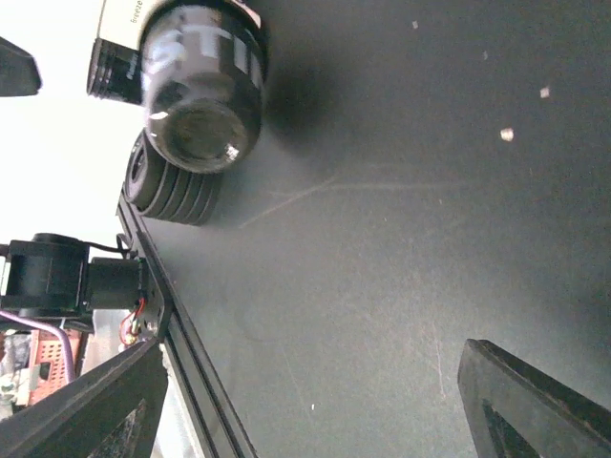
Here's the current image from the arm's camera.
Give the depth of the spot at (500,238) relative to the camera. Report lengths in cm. 13.5
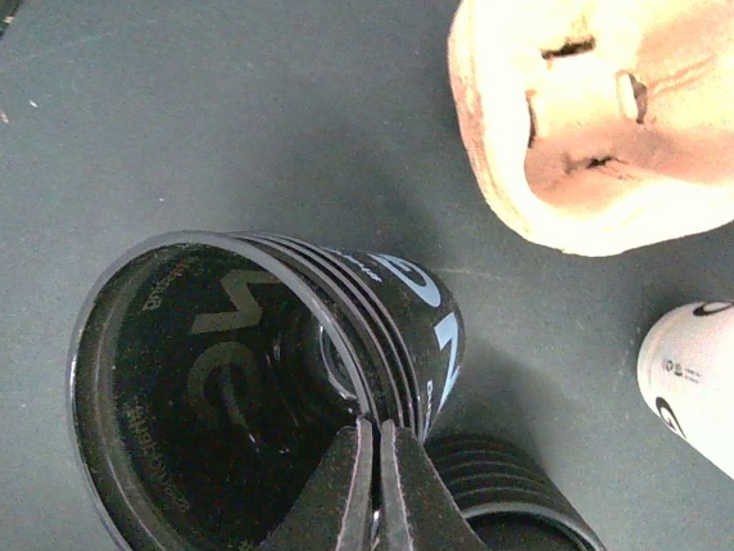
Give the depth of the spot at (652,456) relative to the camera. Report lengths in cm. 23.9
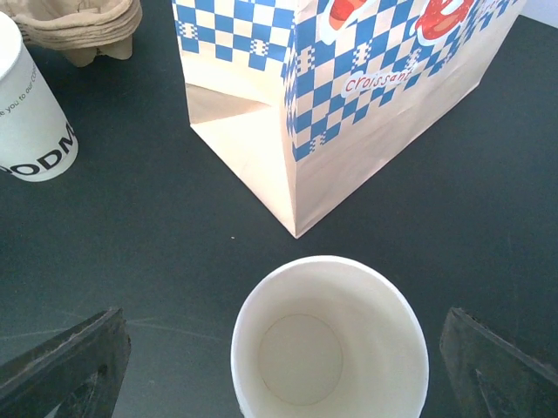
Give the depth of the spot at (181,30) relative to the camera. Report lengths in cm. 21.8
